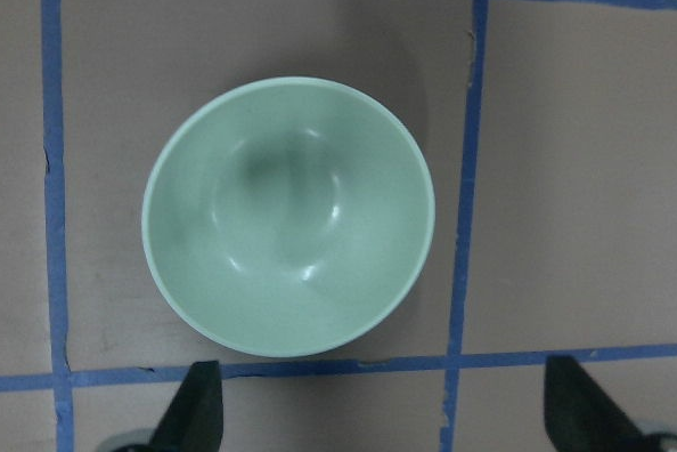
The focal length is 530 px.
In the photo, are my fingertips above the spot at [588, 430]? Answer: Yes.
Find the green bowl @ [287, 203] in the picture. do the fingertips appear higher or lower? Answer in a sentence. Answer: The fingertips are lower in the picture.
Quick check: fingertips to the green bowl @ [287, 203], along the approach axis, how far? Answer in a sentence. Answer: The gripper's remaining advance to be level with the green bowl @ [287, 203] is 14.8 centimeters.
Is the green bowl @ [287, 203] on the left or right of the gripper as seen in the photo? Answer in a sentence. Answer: For alignment with the green bowl @ [287, 203], the direction of travel is left.
